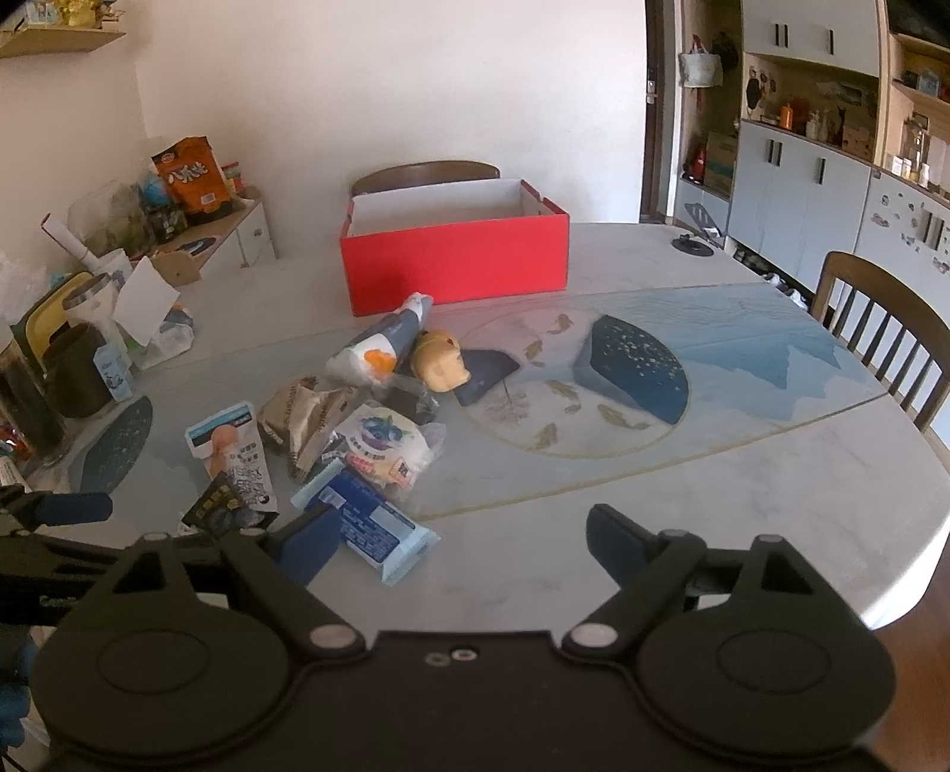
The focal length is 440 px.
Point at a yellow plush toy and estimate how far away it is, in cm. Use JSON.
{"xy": [437, 357], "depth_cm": 36.6}
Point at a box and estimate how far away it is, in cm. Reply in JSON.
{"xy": [453, 242], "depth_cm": 46.4}
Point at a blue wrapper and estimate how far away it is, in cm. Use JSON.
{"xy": [377, 532], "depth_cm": 26.6}
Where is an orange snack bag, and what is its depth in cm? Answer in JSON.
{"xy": [189, 170], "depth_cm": 82.6}
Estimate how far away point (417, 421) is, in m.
0.34
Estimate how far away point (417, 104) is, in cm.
102.0
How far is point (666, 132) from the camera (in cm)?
239.4
